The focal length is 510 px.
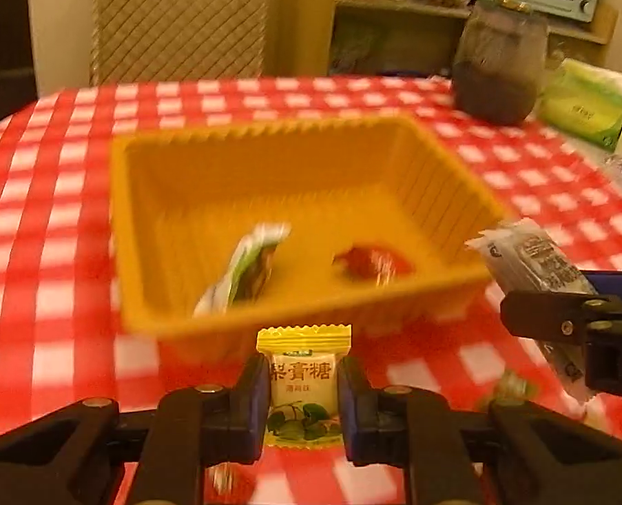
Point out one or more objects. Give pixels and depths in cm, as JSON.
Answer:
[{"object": "red candy", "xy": [372, 262], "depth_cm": 37.1}, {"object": "green tissue pack", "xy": [585, 102], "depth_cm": 67.2}, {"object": "green-white packet", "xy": [244, 268], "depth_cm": 34.1}, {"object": "dark jar", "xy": [499, 71], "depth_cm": 61.8}, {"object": "small yellow candy packet", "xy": [303, 392], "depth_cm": 14.2}, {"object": "orange tray", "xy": [182, 320], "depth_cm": 25.1}]

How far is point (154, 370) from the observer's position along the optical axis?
0.300 metres

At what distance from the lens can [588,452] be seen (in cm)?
7.4

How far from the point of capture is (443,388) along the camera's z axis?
12.32 inches

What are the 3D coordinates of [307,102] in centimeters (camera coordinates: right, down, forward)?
(-0.4, -19.3, 64.4)

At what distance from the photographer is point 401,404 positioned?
0.101 m

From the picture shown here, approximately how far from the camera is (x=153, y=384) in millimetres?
292

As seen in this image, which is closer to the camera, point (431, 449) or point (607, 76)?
point (431, 449)

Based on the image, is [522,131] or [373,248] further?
[522,131]

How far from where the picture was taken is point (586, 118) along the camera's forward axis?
0.676m

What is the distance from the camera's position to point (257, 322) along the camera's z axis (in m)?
0.260

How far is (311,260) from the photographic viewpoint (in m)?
0.396

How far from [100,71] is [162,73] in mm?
157

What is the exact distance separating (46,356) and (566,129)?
2.393ft

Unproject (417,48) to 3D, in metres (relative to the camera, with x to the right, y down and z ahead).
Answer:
(0.345, -0.655, 1.539)

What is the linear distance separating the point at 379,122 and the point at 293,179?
94mm

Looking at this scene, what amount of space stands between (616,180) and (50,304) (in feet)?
2.016

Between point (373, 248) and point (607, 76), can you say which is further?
point (607, 76)
